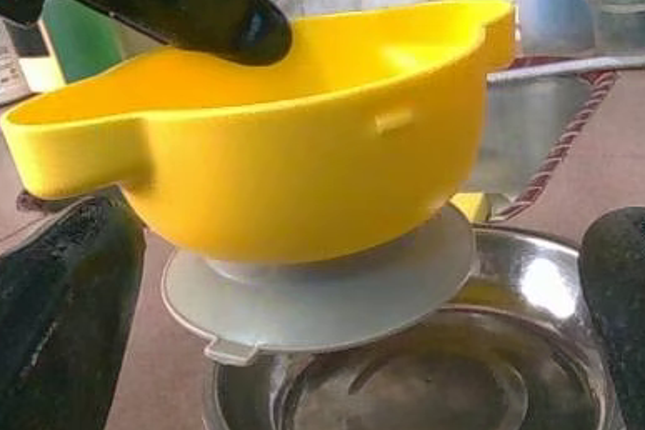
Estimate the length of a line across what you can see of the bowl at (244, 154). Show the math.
Real size ≈ 10.4 cm
Edges: (51, 198), (483, 101)
Apparent size = √((483 − 51)² + (198 − 101)²) = 443 px
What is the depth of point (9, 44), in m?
0.883
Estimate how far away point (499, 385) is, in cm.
22.0
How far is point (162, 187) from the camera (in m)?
0.152
